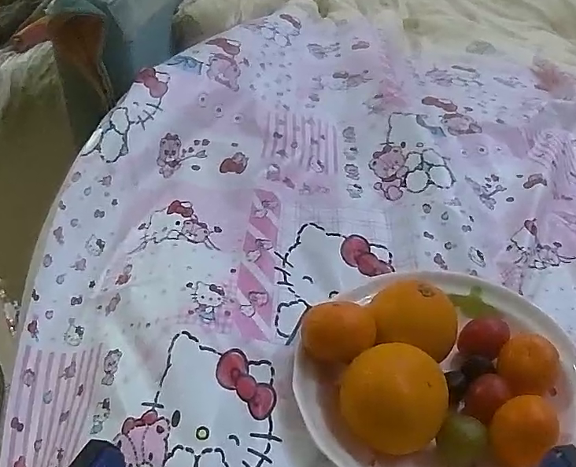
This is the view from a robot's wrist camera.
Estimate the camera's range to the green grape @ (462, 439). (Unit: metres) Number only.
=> 0.243
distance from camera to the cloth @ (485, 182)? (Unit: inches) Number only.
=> 19.6
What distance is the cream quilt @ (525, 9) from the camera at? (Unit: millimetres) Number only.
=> 1157
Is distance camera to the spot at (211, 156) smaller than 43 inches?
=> Yes
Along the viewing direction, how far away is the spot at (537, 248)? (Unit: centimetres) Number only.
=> 40.9
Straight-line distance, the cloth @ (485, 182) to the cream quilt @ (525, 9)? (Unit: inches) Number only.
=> 39.1
